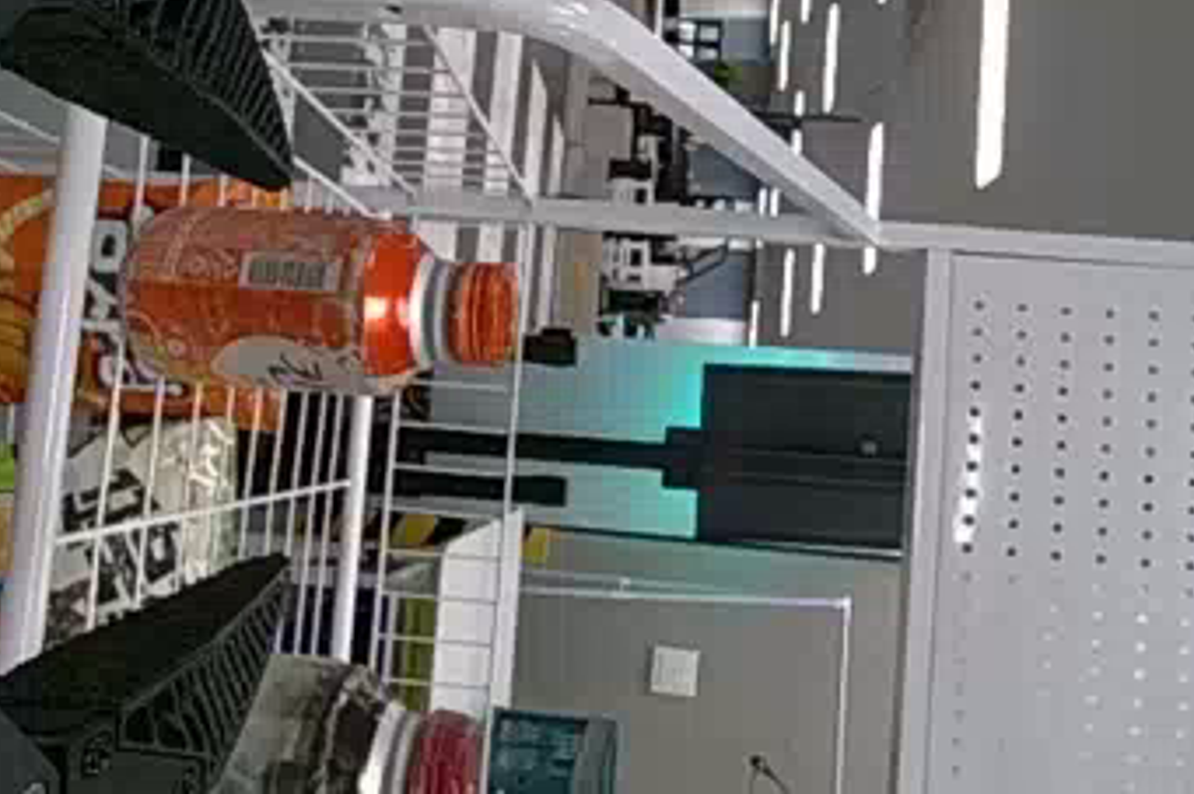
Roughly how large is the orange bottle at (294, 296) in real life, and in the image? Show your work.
Actual size ≈ 13.1 cm
Opposite edges: (123, 291), (515, 304)
Size in pixels = √((515 - 123)² + (304 - 291)²) = 392 px
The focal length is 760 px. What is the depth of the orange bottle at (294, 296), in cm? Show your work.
Depth = focal length × actual size / size in pixels = 760 × 13.1 / 392 = 25.4 cm
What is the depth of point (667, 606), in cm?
205.2
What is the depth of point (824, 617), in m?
1.970
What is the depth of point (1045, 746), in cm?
43.1
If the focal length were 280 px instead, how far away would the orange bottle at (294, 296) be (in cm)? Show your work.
Depth = focal length × actual size / size in pixels = 280 × 13.1 / 392 = 9.4 cm
